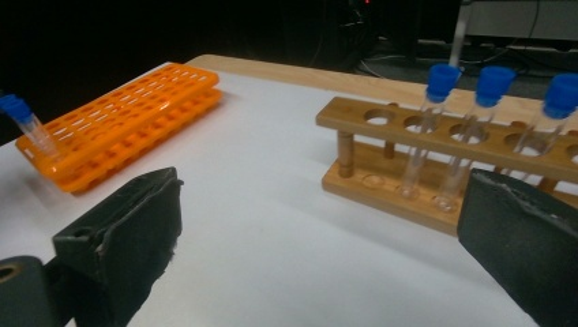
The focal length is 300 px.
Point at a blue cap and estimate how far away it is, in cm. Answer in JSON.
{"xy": [496, 76], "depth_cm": 16.3}
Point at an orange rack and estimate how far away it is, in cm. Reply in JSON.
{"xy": [107, 132], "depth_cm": 34.5}
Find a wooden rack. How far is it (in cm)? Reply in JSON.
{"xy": [361, 179], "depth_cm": 27.2}
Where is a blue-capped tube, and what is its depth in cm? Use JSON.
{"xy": [15, 106], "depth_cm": 27.1}
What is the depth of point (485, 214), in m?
0.076
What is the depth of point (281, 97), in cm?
44.5
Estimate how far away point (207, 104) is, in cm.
43.0
